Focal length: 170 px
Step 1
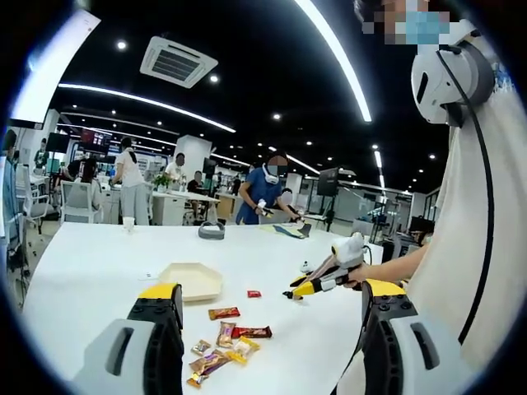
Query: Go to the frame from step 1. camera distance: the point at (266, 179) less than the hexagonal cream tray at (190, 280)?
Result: no
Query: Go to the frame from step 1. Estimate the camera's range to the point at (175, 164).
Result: 3.81 m
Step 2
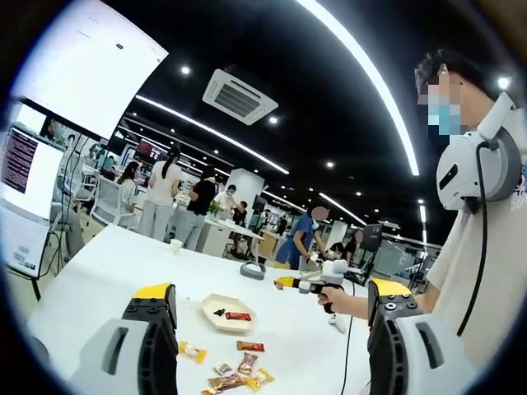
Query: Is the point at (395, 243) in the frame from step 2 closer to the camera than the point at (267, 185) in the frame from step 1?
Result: no
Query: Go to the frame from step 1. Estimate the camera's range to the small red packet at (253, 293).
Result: 0.51 m
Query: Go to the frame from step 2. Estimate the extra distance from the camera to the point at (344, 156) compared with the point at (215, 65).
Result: 1.40 m
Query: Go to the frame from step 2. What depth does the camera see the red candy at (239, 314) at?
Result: 0.54 m
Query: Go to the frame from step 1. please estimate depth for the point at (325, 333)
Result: 0.36 m
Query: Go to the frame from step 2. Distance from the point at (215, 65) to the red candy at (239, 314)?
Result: 2.66 m
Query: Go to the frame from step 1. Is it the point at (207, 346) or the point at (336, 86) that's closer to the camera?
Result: the point at (207, 346)
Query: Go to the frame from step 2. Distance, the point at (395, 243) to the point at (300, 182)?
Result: 3.96 m
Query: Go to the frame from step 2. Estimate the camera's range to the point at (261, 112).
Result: 2.24 m
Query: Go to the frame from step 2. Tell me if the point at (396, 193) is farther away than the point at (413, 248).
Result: no
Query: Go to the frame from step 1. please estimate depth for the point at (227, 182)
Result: 5.70 m
